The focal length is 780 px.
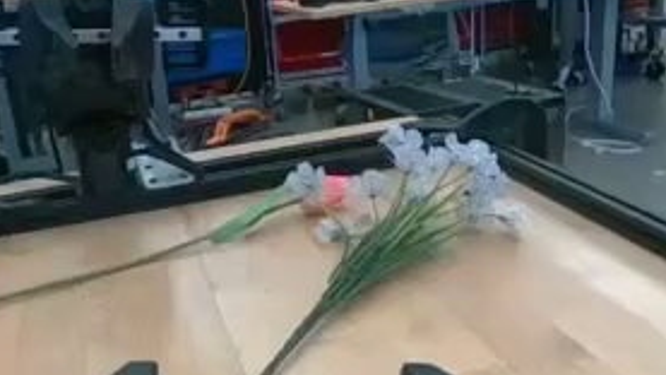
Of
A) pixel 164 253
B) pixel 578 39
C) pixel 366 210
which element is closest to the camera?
pixel 164 253

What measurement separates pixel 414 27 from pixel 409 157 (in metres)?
3.06

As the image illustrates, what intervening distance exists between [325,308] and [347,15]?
2758 millimetres

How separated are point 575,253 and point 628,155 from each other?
318.6 cm

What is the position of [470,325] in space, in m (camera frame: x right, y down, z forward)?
(0.083, 0.087, 0.496)

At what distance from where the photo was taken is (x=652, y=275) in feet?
1.79

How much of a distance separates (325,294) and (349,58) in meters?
2.95

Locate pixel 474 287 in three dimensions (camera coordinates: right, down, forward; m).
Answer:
(0.094, 0.069, 0.546)

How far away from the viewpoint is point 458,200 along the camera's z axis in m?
0.65

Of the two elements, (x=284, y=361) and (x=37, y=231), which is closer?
(x=284, y=361)

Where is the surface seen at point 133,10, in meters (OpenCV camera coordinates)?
(-0.142, -0.125, 0.548)

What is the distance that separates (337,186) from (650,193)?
2.69 meters

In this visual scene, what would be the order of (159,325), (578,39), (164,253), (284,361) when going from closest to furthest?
(284,361), (159,325), (164,253), (578,39)

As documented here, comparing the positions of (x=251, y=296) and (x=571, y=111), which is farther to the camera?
(x=571, y=111)

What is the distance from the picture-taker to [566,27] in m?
3.93

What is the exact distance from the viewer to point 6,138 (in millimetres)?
2617

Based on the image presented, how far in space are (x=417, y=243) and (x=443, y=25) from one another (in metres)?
3.25

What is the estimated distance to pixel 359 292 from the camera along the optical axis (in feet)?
1.79

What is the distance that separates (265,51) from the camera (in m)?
4.15

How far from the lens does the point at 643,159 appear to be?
137.88 inches

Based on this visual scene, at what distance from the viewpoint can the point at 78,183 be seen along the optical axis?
0.74 meters

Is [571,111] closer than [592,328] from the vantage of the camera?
No

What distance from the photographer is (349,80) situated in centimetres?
348.0
